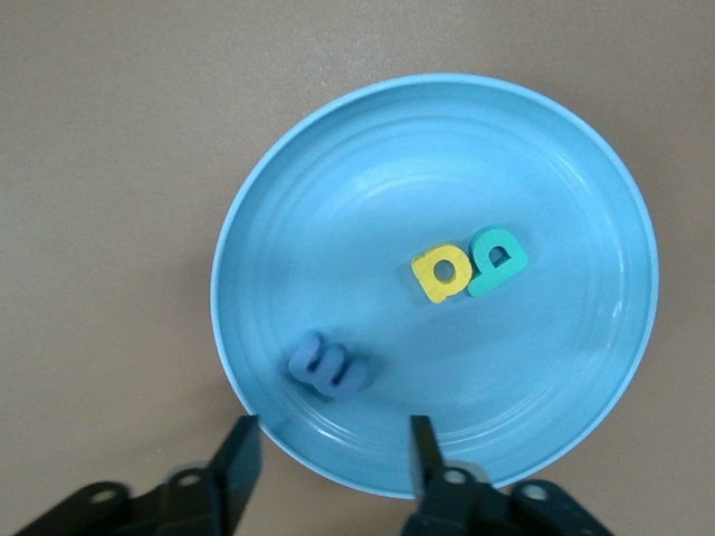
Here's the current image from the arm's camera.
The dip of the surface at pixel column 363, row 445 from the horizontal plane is 28 deg.
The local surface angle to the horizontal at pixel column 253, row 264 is 29 deg.
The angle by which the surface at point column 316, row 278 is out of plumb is 87 deg.
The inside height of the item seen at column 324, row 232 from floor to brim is 2.1 cm.
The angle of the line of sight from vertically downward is 14 deg.
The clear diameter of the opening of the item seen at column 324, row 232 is 18.8 cm.
